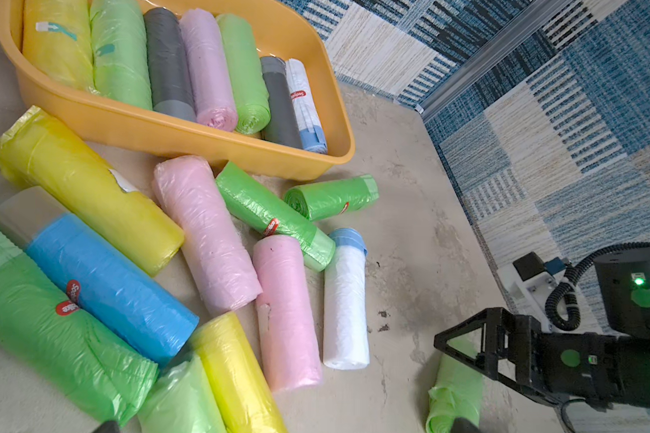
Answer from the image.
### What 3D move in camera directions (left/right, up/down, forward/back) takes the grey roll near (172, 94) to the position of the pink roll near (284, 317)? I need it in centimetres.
10.6 right, 19.3 down, 2.1 back

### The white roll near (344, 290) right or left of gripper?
right

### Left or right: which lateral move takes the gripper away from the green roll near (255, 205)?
right

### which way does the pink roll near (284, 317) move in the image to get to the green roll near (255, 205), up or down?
up

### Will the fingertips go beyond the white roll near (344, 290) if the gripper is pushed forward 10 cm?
Nope

